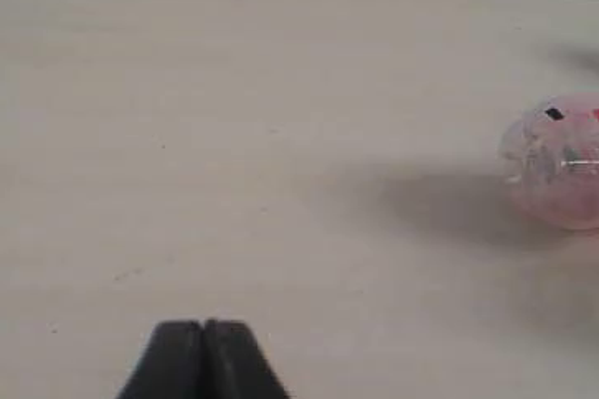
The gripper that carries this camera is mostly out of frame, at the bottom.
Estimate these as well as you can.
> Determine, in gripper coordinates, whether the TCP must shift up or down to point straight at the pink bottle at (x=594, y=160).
The gripper should go down.
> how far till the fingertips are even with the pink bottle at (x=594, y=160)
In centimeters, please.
It's 25.6 centimeters.
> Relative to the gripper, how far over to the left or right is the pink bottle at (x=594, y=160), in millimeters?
Just about 181 millimeters right.
